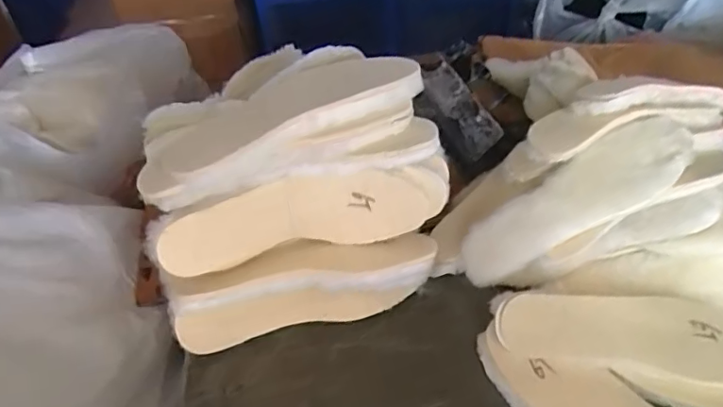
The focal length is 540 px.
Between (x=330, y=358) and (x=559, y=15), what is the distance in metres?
1.103

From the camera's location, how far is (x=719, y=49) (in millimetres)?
1028

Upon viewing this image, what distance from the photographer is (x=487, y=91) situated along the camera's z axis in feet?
2.706

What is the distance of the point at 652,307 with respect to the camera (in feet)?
1.859

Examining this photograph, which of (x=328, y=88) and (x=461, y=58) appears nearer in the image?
(x=328, y=88)

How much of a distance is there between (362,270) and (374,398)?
5.33 inches

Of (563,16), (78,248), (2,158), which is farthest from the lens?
(563,16)

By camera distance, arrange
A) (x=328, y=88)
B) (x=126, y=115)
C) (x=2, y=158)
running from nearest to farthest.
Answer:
(x=328, y=88) → (x=2, y=158) → (x=126, y=115)

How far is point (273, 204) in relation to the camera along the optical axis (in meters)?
0.568

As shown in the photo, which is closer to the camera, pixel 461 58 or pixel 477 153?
pixel 477 153

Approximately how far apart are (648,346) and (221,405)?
445 mm

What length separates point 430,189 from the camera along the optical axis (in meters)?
0.579

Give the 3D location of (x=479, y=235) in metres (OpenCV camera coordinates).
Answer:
(0.137, 0.037, 0.620)

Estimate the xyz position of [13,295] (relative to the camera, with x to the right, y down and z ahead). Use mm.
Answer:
(-364, 96, 590)

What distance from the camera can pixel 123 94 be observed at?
3.075 feet

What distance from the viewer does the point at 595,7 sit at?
133.0 centimetres

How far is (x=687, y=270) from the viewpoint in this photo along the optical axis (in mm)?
602

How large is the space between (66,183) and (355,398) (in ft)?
1.849

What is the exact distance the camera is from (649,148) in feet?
1.914

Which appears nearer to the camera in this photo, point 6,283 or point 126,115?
point 6,283

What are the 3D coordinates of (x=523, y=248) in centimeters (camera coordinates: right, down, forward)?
(18.0, 5.0, 59.5)

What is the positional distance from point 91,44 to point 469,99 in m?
0.646

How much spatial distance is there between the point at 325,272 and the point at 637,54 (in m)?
0.810
